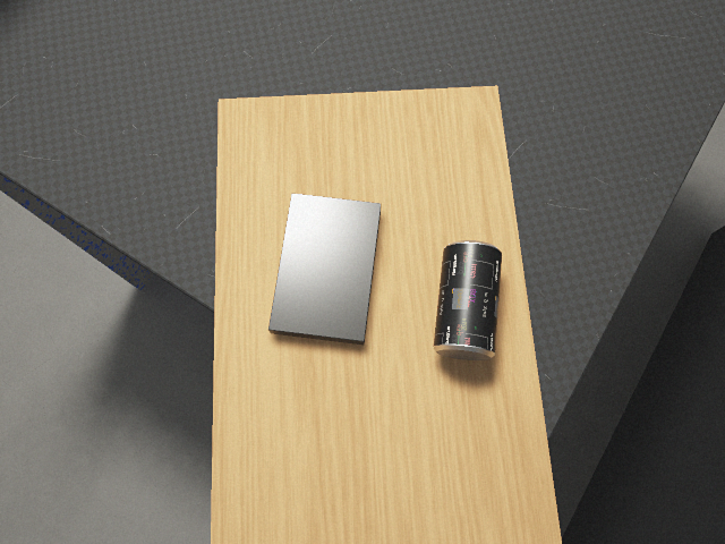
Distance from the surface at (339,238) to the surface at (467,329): 183 millimeters
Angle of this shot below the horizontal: 73 deg
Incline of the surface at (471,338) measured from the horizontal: 4 deg
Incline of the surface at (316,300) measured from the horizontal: 0 deg
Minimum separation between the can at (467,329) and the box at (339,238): 76 millimeters
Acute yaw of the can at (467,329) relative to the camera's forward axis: 8 deg
